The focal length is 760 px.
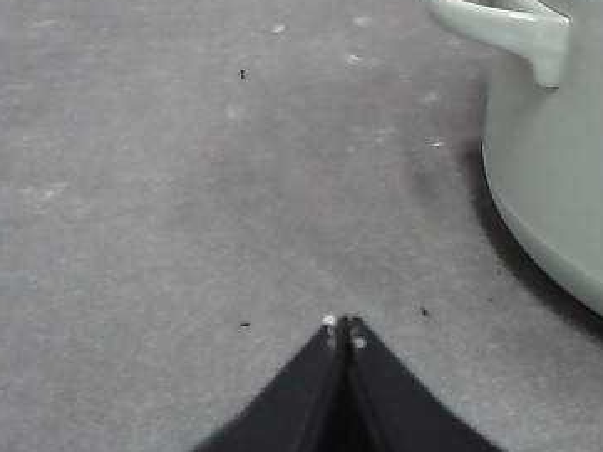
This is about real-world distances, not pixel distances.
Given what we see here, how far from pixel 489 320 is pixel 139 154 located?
0.22m

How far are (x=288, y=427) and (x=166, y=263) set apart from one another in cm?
26.0

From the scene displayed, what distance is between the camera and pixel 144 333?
1.019ft

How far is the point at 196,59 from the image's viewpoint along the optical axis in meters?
0.53

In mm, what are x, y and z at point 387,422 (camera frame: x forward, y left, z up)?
(93, -11, -24)

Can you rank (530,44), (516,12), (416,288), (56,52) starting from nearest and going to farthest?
(530,44)
(516,12)
(416,288)
(56,52)

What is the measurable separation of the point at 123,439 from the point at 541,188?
0.17 meters

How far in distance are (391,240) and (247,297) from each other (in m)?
0.07

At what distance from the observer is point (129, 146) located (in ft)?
1.43

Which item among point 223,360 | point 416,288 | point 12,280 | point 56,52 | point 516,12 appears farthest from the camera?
point 56,52

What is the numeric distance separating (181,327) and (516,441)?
136 mm

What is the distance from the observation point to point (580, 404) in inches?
10.40

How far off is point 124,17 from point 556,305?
0.44 m

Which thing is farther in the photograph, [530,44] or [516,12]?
[516,12]

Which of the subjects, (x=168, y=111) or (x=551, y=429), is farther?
(x=168, y=111)

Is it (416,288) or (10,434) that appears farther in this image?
(416,288)

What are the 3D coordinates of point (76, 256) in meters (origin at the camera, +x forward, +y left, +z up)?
(0.355, 0.102, -0.014)

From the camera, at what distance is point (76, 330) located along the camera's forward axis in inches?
12.42

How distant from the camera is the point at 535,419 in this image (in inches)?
10.25

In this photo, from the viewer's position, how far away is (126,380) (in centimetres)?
29.1

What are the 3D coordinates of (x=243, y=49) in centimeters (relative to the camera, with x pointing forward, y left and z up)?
(54.2, 4.1, 12.7)

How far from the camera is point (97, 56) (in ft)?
1.79

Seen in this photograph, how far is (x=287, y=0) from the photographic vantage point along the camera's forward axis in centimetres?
62.1
